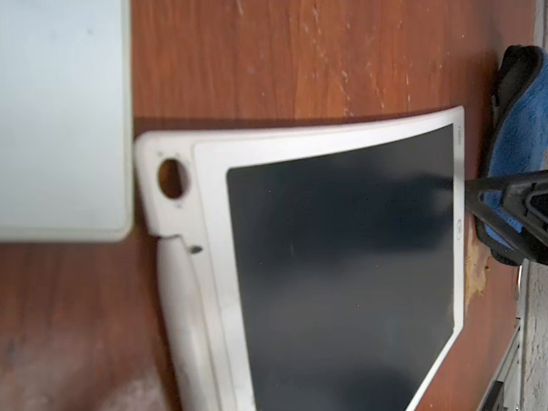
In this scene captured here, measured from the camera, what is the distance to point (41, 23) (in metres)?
0.08

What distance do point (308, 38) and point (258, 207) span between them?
5.6cm

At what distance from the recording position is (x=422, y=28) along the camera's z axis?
0.21m

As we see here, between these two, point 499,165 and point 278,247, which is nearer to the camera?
point 278,247

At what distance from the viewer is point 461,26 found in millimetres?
264

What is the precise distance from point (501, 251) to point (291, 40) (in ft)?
1.03

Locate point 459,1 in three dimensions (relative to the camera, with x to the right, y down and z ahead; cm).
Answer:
(11.8, -11.9, 25.9)

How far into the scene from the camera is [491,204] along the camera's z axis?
28.2 centimetres

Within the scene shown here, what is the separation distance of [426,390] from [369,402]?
0.09 meters

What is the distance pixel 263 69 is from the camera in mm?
120

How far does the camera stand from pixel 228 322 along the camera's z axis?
10.6 centimetres

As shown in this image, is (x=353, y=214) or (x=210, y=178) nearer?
(x=210, y=178)

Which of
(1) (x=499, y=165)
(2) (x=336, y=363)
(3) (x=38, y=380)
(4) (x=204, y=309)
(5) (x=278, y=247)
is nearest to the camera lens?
(3) (x=38, y=380)

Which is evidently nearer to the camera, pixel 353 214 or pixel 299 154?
pixel 299 154

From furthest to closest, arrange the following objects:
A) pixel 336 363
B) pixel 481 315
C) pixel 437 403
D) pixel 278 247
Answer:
pixel 481 315 → pixel 437 403 → pixel 336 363 → pixel 278 247

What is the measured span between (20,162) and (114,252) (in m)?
0.02

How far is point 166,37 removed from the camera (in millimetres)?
97

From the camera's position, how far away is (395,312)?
0.19 metres

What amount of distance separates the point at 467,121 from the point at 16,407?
0.29 meters

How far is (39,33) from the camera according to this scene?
7.7 cm

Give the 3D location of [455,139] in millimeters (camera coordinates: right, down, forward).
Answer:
(120, -40, 263)

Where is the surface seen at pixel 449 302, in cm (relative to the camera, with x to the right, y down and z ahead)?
(12.3, 6.4, 27.1)
